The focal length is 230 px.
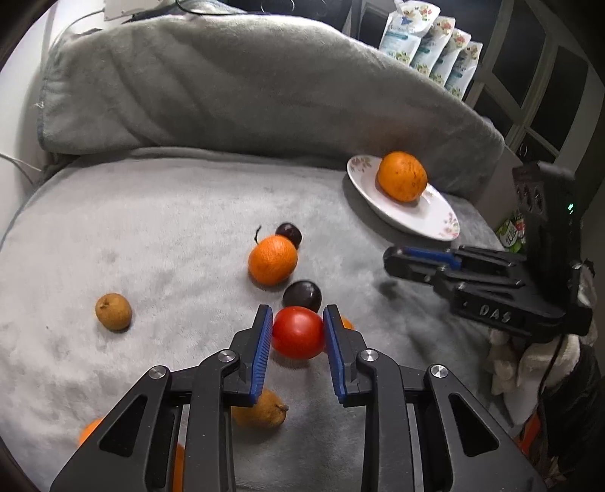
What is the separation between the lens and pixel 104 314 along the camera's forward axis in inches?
4.19

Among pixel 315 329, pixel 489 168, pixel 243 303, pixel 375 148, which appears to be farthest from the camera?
pixel 489 168

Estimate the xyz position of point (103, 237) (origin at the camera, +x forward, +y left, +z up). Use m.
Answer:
(0.155, 0.175, 0.013)

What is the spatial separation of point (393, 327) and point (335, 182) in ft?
0.664

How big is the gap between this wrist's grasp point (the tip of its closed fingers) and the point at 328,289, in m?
0.060

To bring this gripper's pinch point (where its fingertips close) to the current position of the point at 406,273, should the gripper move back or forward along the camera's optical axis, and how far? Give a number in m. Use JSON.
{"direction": "forward", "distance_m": 0.035}

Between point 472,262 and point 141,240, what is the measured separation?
287mm

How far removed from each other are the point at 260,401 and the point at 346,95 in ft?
1.008

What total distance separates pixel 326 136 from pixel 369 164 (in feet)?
0.280

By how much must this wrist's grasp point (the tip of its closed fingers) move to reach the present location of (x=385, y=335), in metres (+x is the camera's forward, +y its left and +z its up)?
(0.036, -0.069, -0.032)

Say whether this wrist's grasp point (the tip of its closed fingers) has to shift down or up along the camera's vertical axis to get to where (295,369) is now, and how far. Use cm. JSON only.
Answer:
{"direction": "down", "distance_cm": 4.1}

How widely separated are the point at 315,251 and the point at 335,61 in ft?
0.720

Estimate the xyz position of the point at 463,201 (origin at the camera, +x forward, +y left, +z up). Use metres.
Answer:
(0.416, -0.370, 0.113)

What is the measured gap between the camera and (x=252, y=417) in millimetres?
92

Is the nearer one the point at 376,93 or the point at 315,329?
the point at 315,329

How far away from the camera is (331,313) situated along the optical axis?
0.114 meters

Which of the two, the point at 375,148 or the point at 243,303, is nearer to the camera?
the point at 243,303

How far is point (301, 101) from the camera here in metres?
0.233

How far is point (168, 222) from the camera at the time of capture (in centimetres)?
18.7

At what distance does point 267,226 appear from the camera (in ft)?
0.704

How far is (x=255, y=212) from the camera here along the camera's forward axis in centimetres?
22.3

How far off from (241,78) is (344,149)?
16.9 centimetres

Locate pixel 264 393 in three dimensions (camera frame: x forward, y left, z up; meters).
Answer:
(0.104, 0.017, -0.073)

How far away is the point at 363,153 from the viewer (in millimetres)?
313

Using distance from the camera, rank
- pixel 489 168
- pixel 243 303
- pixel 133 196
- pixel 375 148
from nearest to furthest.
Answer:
pixel 243 303 → pixel 133 196 → pixel 375 148 → pixel 489 168

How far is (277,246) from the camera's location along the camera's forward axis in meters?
0.162

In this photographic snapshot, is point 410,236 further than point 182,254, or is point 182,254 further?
point 410,236
